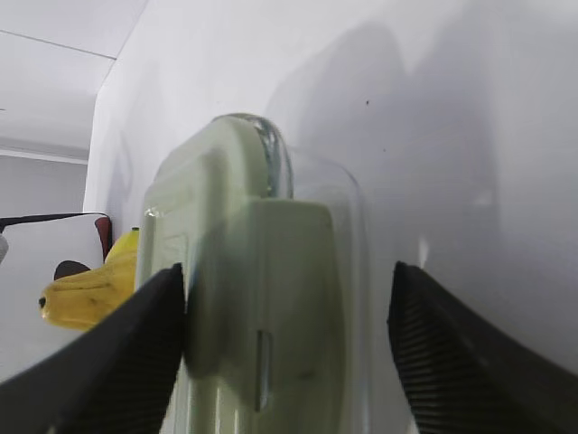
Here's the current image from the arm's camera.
How close are the fingertips to the lunch box @ (262, 299), distance-wise in cm? Number only. Answer: 1.7
